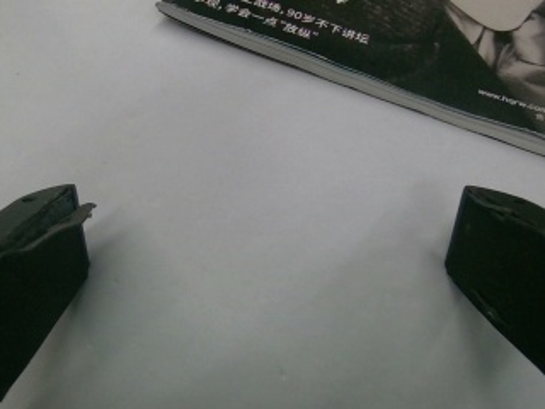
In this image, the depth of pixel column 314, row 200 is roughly 105 mm.
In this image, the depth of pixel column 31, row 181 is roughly 100 mm.
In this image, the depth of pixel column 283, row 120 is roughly 114 mm.
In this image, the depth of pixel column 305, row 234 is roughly 101 mm.
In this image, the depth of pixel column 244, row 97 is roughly 116 mm.
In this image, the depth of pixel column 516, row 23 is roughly 132 mm.
